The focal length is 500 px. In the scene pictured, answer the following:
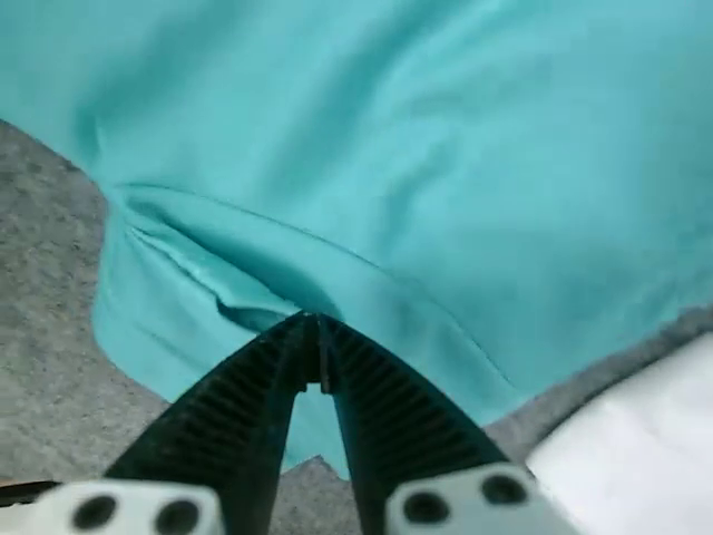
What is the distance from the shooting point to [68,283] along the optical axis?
6.45 inches

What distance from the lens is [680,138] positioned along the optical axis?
13.2 centimetres

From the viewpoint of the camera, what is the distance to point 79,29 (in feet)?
0.41

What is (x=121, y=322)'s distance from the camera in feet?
0.53

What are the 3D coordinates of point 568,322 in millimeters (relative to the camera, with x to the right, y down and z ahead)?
(66, 19, 154)

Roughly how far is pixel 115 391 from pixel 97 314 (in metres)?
0.04

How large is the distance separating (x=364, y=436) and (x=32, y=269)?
0.13m

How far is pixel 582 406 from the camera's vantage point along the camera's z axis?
17.9cm

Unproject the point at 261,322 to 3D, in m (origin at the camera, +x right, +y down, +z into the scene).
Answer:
(-0.027, 0.018, 0.151)

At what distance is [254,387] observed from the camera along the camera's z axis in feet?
0.34

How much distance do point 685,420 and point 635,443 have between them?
1.7 centimetres

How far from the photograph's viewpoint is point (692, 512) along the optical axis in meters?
0.17

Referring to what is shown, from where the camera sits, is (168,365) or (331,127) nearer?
(331,127)

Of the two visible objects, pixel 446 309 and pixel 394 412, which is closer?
pixel 394 412

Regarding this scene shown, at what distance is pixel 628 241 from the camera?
5.68 inches

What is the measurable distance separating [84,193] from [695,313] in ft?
0.64

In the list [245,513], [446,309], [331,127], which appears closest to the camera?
[245,513]

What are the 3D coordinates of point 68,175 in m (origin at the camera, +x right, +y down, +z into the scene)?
(-0.082, -0.025, 0.148)

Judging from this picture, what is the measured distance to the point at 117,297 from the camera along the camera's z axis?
0.16 meters

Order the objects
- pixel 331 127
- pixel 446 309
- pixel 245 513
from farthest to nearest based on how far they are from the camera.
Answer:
1. pixel 446 309
2. pixel 331 127
3. pixel 245 513

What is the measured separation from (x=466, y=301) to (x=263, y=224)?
0.07m

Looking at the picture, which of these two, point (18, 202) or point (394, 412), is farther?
point (18, 202)

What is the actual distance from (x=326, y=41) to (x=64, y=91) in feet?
0.22
